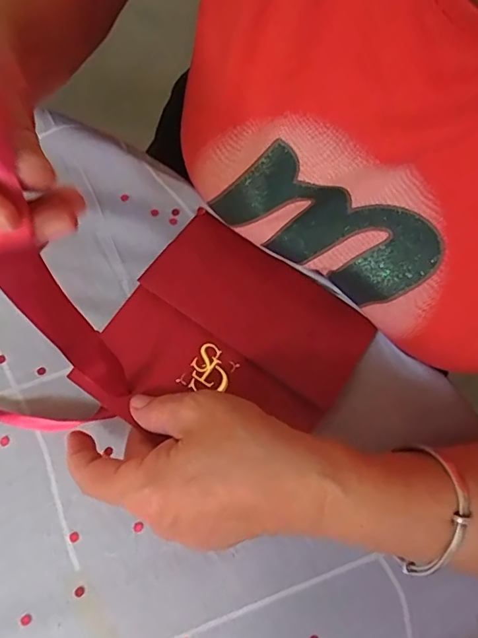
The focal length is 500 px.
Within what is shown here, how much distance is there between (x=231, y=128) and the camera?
25.9 centimetres

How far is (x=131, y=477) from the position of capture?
0.754ft

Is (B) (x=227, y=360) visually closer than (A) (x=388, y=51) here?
No

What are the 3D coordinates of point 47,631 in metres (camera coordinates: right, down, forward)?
(-0.106, 0.173, 0.277)

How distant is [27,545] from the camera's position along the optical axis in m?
0.288

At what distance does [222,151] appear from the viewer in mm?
269

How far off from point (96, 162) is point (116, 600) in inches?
10.72

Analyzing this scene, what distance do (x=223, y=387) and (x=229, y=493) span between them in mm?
82

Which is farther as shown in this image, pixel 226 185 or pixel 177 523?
pixel 226 185

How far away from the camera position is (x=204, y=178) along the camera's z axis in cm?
29.0

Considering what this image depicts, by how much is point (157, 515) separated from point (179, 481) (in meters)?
0.019

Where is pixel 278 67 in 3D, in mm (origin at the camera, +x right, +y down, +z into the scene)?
(18, -116, 229)

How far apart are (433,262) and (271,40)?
129mm

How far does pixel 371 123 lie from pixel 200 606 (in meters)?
0.267

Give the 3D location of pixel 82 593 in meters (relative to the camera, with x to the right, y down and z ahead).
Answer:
(-0.088, 0.155, 0.281)

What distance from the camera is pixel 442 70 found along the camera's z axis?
0.196 m

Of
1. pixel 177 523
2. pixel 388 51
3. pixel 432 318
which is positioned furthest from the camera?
pixel 432 318

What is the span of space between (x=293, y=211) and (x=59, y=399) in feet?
0.592

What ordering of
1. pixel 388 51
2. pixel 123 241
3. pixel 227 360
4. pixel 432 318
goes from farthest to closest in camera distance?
pixel 123 241 > pixel 227 360 > pixel 432 318 > pixel 388 51

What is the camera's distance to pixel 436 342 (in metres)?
0.272

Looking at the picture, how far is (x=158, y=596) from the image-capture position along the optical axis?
0.281 meters

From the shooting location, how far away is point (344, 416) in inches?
12.38

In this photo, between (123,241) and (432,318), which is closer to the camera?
(432,318)
